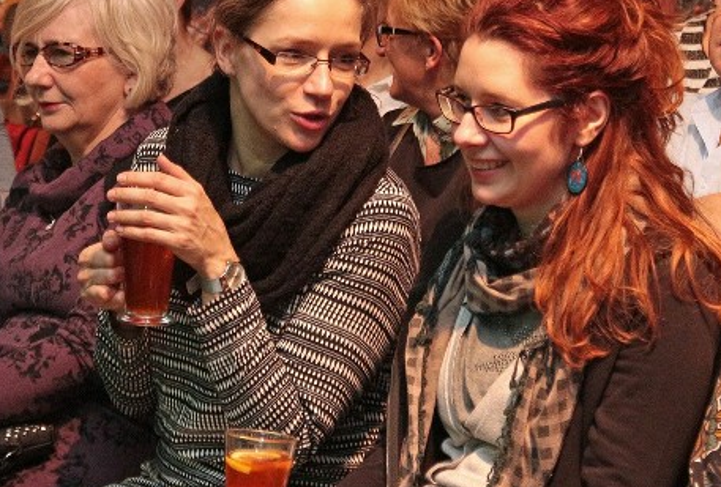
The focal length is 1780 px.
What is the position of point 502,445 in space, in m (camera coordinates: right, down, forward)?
(0.19, 0.27, 2.42)

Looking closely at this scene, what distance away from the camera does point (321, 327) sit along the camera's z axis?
8.74 feet

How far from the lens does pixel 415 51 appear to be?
3.36m

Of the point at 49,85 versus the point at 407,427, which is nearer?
the point at 407,427

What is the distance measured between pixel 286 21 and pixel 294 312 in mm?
462

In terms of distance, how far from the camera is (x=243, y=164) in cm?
291

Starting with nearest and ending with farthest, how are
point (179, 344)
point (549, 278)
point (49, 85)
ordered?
point (549, 278)
point (179, 344)
point (49, 85)

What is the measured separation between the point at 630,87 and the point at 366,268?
0.51 metres

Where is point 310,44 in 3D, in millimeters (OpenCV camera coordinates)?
(-79, -312, 2784)

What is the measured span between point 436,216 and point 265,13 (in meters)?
0.49

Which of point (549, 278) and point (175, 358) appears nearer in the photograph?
point (549, 278)

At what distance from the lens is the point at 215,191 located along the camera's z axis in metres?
2.82

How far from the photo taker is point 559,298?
2341 millimetres

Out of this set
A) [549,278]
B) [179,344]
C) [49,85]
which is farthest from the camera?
[49,85]

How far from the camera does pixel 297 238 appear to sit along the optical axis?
8.91 ft

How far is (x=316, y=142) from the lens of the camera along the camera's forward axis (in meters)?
2.80

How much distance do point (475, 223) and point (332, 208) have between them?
0.88 feet

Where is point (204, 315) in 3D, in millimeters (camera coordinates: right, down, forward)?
(-227, 106, 2578)

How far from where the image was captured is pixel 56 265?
3.16 meters

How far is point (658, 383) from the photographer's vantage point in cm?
228

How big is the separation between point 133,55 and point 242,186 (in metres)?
0.57

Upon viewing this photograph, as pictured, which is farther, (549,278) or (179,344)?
(179,344)

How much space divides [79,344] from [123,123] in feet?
1.60
